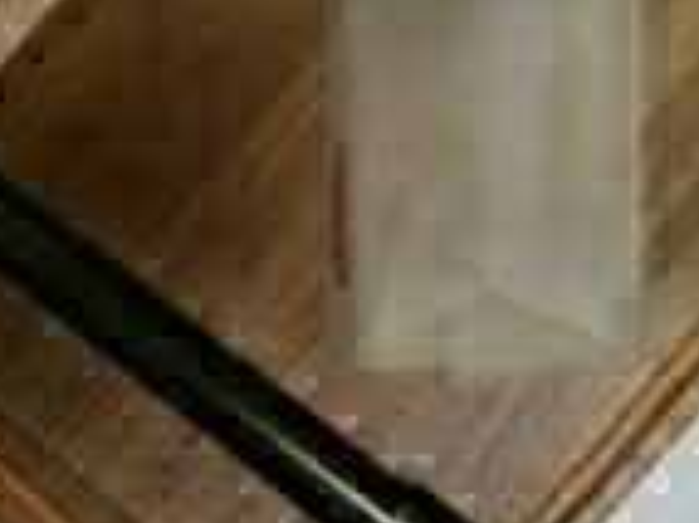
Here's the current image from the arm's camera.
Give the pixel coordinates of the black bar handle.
(85,300)
